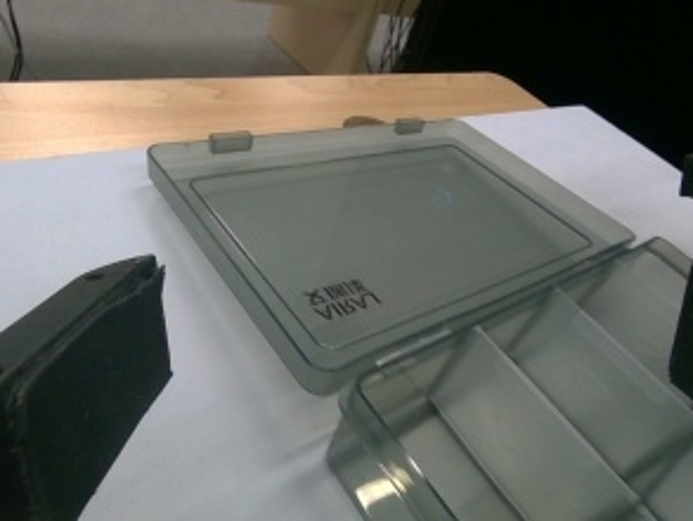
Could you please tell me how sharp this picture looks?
Somewhat soft and grainy.

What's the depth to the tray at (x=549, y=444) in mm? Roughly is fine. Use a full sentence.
The tray at (x=549, y=444) appears at a camera distance of 145 millimeters.

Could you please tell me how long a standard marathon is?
A standard marathon is about 42.2 kilometres, or 26.2 miles, long.

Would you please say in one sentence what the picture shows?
The picture shows an open, see-through grey plastic case with divided compartments, lying on a white surface between two dark gripper fingers.

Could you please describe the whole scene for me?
A translucent grey plastic case lies open on a white sheet, with its printed lid laid back and its divided compartments toward the lower right. Dark gripper fingers come in from the left and right edges. Behind it are a strip of light wooden tabletop, a grey floor and a dark area at the upper right.

